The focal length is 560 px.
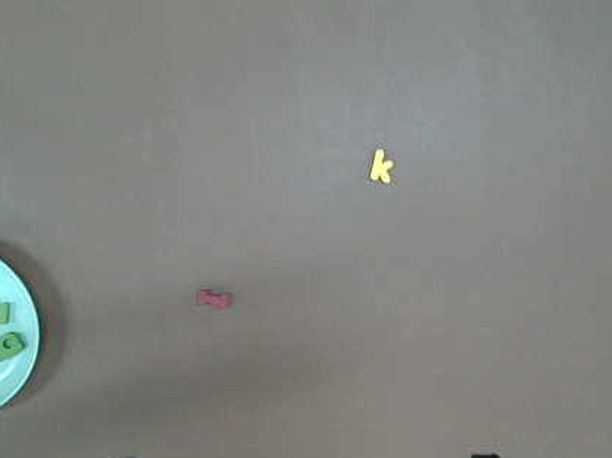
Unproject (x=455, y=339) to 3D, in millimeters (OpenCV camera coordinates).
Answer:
(173, 128, 636)

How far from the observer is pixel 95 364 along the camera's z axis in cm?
63.9

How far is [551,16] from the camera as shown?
24.09 inches

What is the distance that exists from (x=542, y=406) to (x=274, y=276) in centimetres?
35.4

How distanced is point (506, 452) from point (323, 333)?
0.266 meters

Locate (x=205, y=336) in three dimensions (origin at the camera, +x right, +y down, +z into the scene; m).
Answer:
(-0.112, 0.122, 0.636)

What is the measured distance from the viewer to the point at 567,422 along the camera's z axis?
25.27 inches

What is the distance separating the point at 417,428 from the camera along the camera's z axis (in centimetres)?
64.3

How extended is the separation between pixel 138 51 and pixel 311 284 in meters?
0.310

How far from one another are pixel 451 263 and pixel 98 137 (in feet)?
1.348

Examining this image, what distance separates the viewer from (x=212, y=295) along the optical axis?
24.72 inches

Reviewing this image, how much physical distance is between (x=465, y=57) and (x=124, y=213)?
1.345ft

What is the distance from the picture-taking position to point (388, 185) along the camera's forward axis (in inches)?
24.60

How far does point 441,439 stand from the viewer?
643mm

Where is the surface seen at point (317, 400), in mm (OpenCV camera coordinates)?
(14, 198, 641)

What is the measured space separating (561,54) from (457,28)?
0.121m

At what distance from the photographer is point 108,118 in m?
0.621

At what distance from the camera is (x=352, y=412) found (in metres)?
0.642
